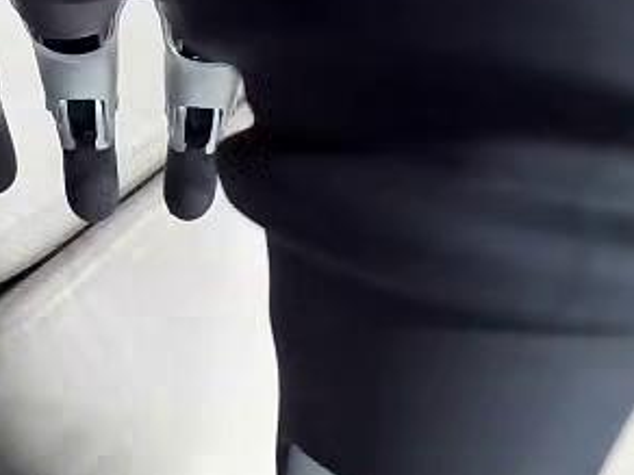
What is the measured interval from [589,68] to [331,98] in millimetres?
18

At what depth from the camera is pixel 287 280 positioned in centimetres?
6.3

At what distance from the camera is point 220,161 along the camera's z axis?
67 mm

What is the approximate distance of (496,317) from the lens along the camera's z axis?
0.178 ft

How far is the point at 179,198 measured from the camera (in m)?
0.19

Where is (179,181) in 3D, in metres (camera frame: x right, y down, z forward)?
(-0.038, -0.015, 0.178)

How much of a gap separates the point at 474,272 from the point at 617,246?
11mm

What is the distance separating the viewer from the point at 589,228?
0.05m

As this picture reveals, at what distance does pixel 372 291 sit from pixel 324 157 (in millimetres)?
12

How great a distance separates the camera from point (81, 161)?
0.550 ft

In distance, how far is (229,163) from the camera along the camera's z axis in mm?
65

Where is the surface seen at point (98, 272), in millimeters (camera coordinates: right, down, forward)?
(-89, 14, 258)

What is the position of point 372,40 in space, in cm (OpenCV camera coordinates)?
(0.4, -1.4, 5.0)

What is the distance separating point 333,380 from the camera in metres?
0.06

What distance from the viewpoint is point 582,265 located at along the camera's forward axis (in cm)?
5.3
